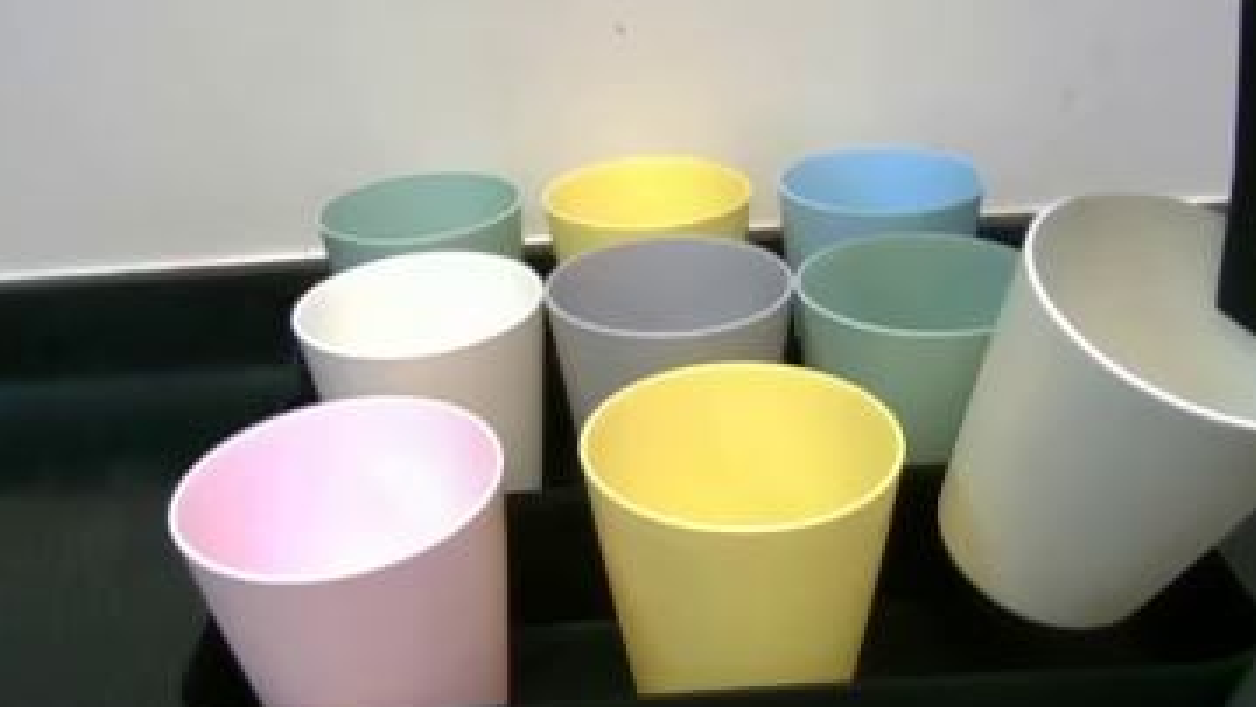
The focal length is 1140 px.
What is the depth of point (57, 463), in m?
0.463
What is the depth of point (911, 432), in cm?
33.5
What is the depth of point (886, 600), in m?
0.348
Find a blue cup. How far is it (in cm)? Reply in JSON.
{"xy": [897, 180], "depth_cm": 43.8}
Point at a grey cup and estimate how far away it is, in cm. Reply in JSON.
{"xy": [666, 302], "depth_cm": 37.6}
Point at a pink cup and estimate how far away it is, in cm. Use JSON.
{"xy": [337, 509], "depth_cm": 29.2}
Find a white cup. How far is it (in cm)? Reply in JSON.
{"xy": [1149, 418], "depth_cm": 22.6}
